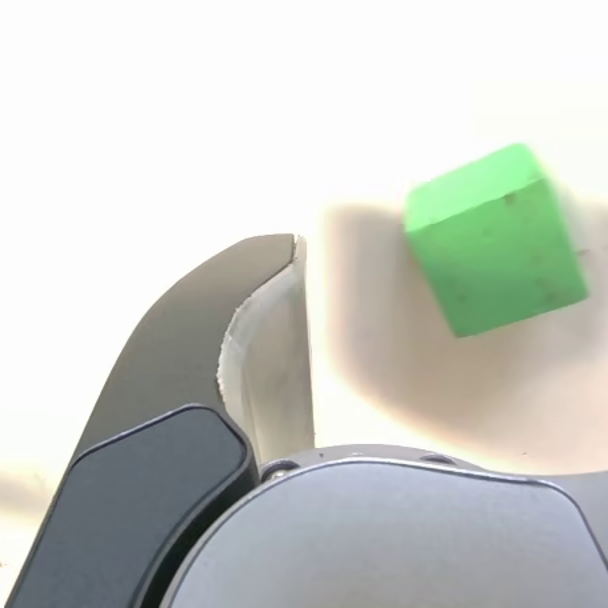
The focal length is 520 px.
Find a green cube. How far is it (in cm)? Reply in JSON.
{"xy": [484, 227], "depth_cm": 14.6}
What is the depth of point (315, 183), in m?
0.19
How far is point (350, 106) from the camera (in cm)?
17.1
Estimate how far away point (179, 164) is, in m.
0.19
